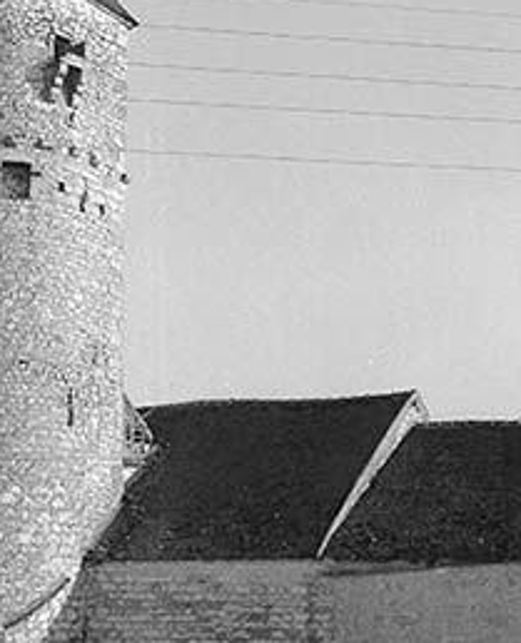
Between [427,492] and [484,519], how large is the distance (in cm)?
156

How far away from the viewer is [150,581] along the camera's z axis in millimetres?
28801

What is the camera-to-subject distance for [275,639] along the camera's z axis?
2777cm

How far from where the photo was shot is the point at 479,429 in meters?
30.3

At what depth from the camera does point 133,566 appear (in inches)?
1140

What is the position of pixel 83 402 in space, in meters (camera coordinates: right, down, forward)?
(-3.12, 1.42, 29.62)

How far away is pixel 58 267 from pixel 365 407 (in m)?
6.29

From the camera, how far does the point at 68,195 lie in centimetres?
2976

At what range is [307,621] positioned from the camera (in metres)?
27.6

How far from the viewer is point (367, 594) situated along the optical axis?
27371mm

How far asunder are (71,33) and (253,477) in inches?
342

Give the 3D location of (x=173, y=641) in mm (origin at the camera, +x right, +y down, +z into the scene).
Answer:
(-1473, 5396, 28500)

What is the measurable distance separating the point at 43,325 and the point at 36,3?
588cm

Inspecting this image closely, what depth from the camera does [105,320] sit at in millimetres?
30304

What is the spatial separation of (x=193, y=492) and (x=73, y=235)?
5.08 m

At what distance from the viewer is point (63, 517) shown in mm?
28950

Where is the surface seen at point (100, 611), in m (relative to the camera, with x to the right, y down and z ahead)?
(-2.75, 4.99, 29.08)

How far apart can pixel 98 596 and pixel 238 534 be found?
270 cm
